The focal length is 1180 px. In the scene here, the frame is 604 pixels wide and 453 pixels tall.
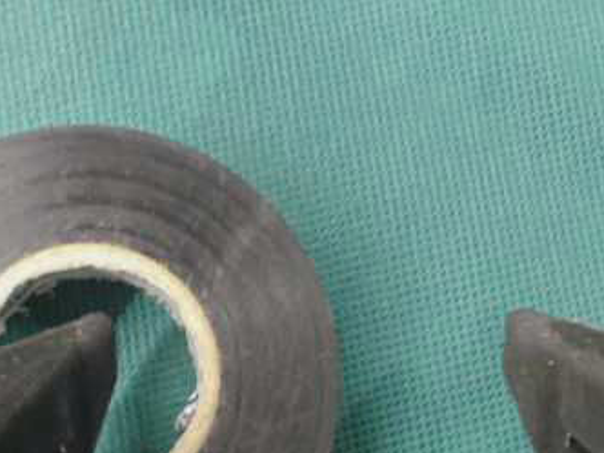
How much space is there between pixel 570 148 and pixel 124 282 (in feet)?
0.248

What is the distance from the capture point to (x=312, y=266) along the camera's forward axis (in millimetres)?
168

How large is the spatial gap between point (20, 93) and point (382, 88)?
5.8 cm

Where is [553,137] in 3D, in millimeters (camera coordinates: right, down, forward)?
(41, -14, 196)

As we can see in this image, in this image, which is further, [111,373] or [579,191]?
[579,191]

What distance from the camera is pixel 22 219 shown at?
0.164 metres

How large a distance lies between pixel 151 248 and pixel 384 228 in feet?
0.137

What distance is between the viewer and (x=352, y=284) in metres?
0.187

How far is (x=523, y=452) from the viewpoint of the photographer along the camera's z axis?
7.33 inches

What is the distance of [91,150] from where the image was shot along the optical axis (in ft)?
0.548

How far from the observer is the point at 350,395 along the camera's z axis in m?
0.184

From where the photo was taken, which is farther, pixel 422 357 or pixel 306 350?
pixel 422 357

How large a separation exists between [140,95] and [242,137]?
0.057 feet

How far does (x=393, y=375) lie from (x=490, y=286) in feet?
0.070

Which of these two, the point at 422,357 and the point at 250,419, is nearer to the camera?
the point at 250,419

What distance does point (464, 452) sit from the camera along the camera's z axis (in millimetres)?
185

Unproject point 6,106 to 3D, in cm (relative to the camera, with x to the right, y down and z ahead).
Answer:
(-4.6, -1.9, 18.5)

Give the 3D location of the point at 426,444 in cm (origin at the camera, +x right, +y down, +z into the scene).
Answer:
(2.0, 3.4, 18.4)

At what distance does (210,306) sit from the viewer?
165 millimetres

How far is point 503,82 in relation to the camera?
19.6 centimetres
